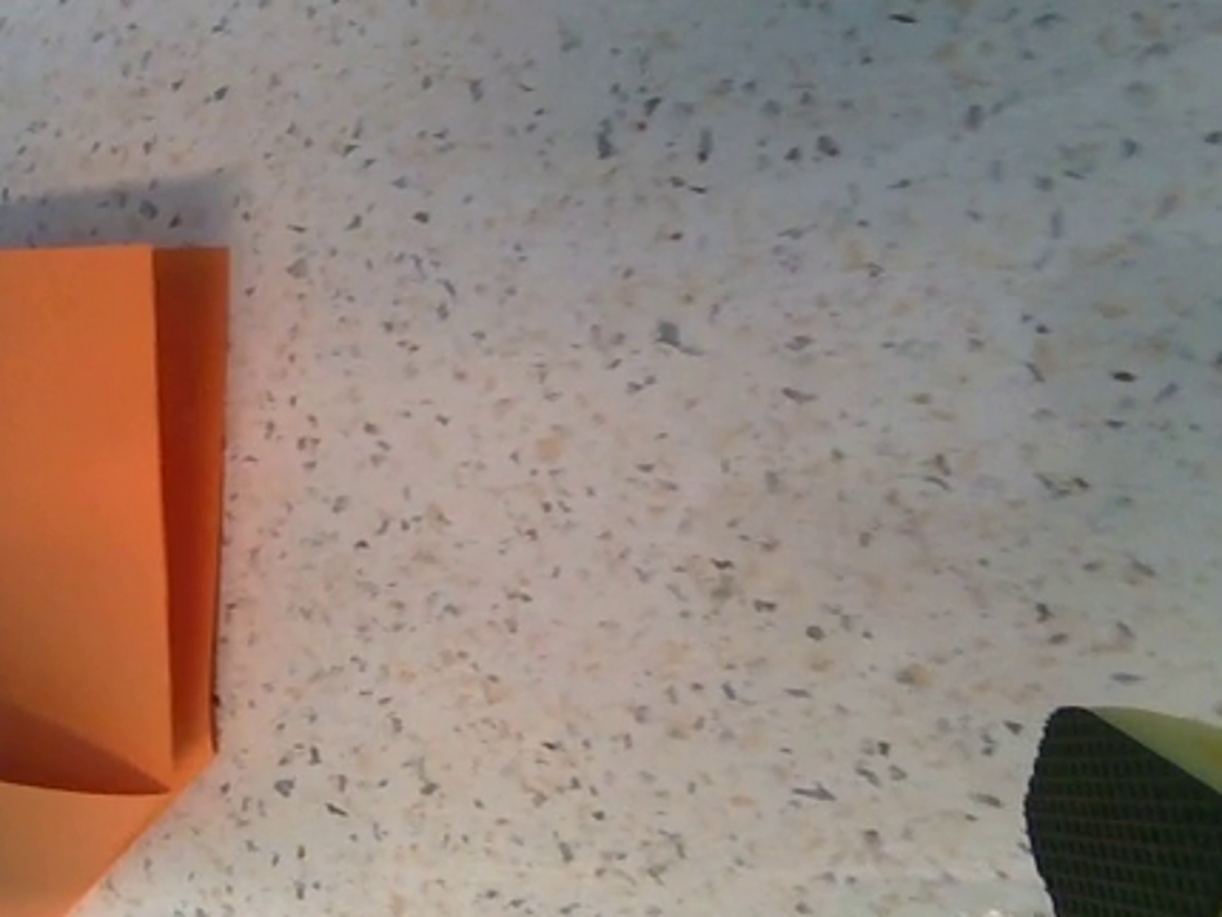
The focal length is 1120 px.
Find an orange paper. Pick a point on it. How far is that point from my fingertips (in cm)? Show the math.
Where the fingertips would meet: pixel (496, 767), depth ≈ 9.3 cm
Orange paper: pixel (35, 485), depth ≈ 21.2 cm
Forward = object depth − fingertip depth = 21.2 − 9.3 = 11.9 cm
Right of the fingertips ≈ -8.6 cm
Down from the fingertips ≈ -0.9 cm
Total distance = √(forward² + right² + down²) = √(11.9² + (-8.6)² + (-0.9)²) = 14.7 cm
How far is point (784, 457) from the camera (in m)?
0.159
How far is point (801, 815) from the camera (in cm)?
15.7
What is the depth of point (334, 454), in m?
0.199
